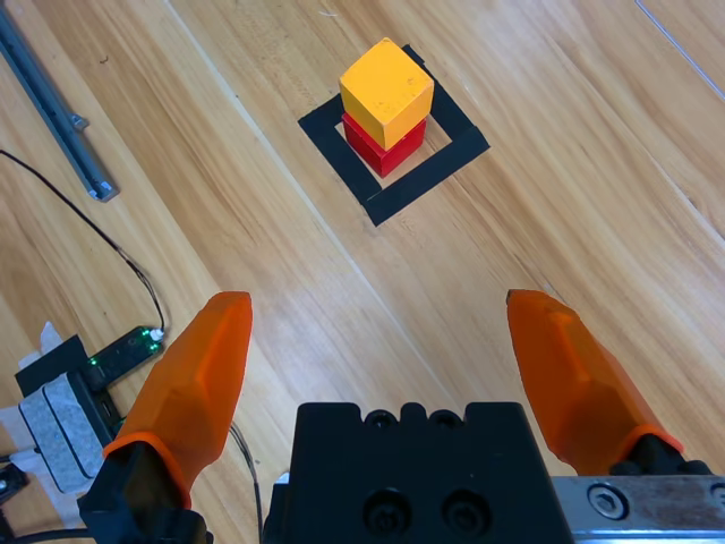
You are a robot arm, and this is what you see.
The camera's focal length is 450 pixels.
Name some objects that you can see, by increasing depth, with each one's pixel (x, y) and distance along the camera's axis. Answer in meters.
1. yellow cube: [385, 92]; 0.250 m
2. red cube: [382, 161]; 0.297 m
3. black electronic device: [134, 348]; 0.311 m
4. black square tape outline: [467, 142]; 0.325 m
5. black electronic device: [70, 355]; 0.326 m
6. grey metal rail: [67, 126]; 0.333 m

